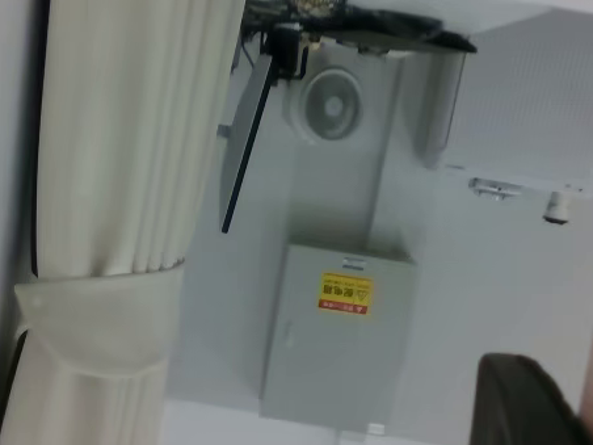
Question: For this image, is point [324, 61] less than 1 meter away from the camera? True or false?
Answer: False.

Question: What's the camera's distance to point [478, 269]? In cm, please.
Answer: 314.3 centimeters.

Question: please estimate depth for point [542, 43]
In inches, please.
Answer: 115.0 inches.

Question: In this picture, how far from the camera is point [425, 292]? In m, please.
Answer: 3.139 meters.

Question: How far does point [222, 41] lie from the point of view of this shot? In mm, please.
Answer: 795 millimeters.

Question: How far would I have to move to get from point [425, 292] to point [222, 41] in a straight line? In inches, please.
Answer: 96.6 inches.

